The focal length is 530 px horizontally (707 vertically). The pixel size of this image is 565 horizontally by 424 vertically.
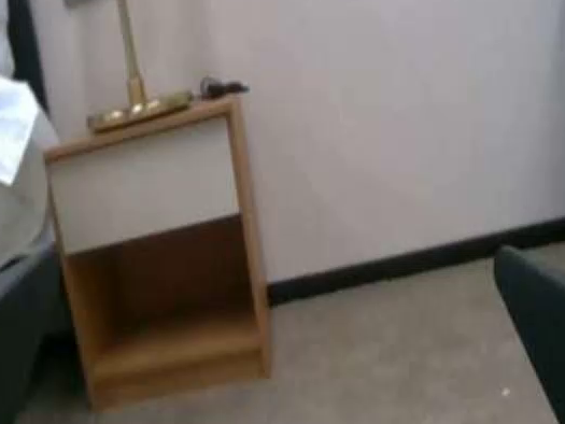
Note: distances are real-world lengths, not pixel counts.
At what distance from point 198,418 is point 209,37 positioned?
69.2 centimetres

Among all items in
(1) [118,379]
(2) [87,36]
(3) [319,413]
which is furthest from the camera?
(2) [87,36]

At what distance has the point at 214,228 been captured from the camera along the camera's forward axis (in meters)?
1.343

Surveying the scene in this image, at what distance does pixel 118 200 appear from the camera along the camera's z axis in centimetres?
101.9

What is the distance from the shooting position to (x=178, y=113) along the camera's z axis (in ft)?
3.451

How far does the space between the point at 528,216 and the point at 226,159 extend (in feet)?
2.702

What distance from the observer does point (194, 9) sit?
1299 millimetres

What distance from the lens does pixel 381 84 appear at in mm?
1337

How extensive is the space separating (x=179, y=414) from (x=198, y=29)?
69.7cm

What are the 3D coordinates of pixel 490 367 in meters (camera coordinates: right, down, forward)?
(0.378, 0.215, 0.996)

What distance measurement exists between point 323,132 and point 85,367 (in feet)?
2.321

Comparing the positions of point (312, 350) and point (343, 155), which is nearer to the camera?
point (312, 350)

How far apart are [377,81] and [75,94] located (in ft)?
2.472

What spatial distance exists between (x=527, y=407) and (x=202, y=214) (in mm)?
619

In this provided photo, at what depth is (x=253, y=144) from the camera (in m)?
1.353

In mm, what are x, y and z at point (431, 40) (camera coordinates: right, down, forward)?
(350, -305, 1323)

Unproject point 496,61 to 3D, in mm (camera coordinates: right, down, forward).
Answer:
(507, -267, 1335)

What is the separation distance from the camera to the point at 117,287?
1.311 metres

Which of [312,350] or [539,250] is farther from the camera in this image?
[539,250]

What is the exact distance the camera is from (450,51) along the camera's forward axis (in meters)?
1.329

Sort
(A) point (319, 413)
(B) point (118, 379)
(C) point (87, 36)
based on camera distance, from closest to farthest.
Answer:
(A) point (319, 413), (B) point (118, 379), (C) point (87, 36)

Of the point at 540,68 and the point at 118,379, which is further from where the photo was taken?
the point at 540,68

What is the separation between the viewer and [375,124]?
4.435ft
